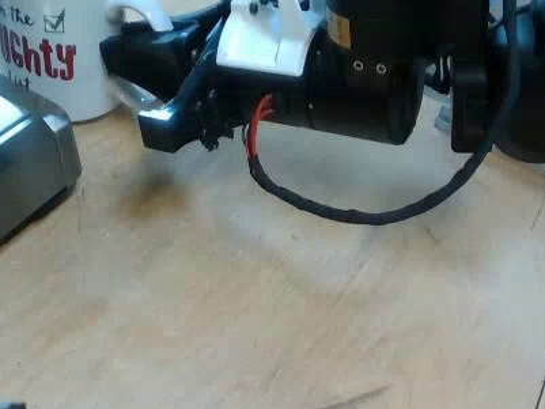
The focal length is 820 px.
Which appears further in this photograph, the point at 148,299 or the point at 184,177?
the point at 184,177

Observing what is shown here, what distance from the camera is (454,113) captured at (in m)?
0.398

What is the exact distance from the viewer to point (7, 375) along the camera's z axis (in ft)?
1.273

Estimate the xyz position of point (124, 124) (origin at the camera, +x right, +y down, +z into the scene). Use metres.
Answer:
(-0.097, -0.052, 0.546)

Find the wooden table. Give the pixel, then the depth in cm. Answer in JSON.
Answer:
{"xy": [302, 345], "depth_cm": 44.1}

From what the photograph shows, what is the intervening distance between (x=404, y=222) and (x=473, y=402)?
13.9cm

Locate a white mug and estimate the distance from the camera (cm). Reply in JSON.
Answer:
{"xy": [50, 19], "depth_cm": 47.3}

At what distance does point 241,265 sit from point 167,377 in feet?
0.302

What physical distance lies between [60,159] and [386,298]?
0.201 m

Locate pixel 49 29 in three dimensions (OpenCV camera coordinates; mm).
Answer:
(-126, -98, 478)

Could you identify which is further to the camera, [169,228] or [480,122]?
[169,228]

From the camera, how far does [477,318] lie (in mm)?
484

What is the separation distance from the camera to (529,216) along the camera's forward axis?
0.568 metres

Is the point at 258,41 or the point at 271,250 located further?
the point at 271,250

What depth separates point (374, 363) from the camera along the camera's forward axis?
442mm

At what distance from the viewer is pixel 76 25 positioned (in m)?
0.475

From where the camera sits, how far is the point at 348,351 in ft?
1.458

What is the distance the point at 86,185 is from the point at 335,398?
0.649 feet

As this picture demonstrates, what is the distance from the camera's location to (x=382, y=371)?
17.28 inches
